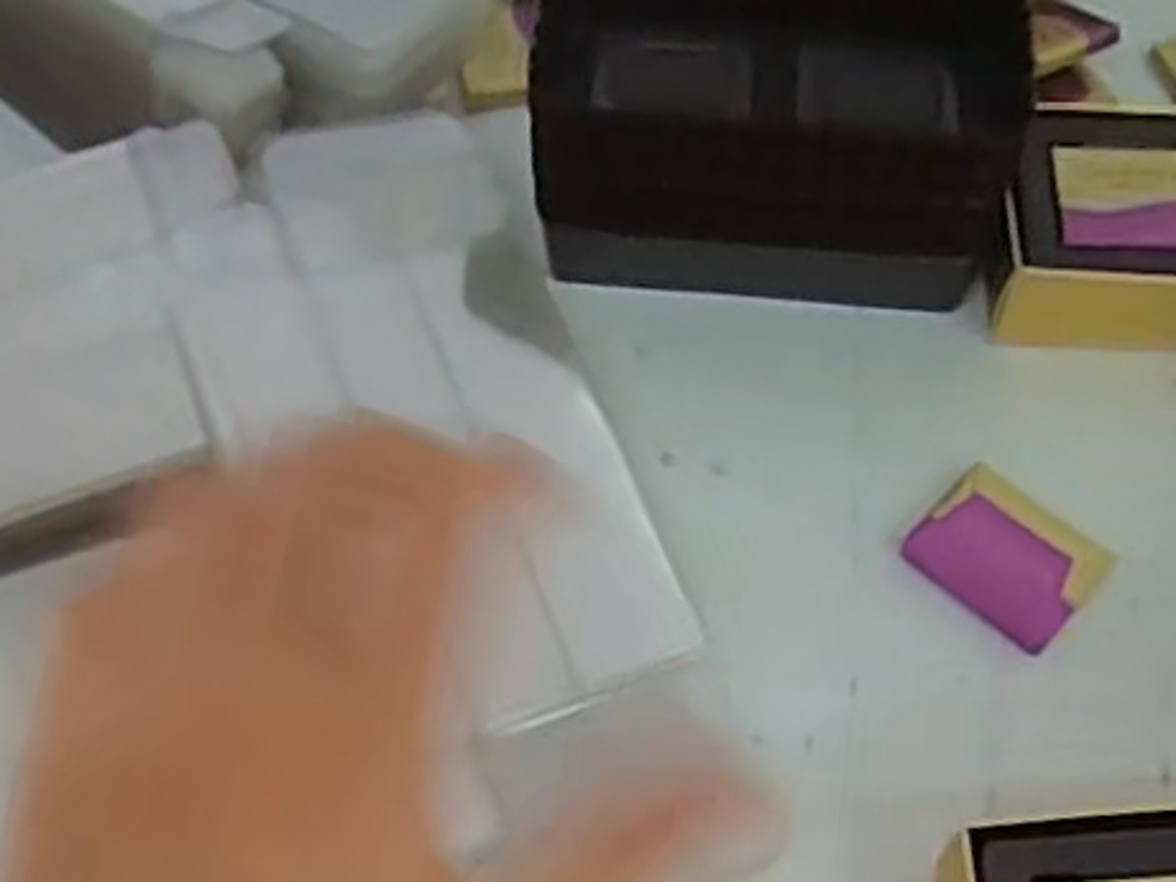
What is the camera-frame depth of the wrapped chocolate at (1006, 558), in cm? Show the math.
Opposite edges: (937, 501), (1080, 608)
Actual size across the line of sight: about 4.2 cm
Apparent size = sqrt((1080 - 937)^2 + (608 - 501)^2) = 179 px
Focal length: about 1500 px
Distance = focal length * actual size / apparent size = 1500 * 4.2 / 179 = 35.2 cm
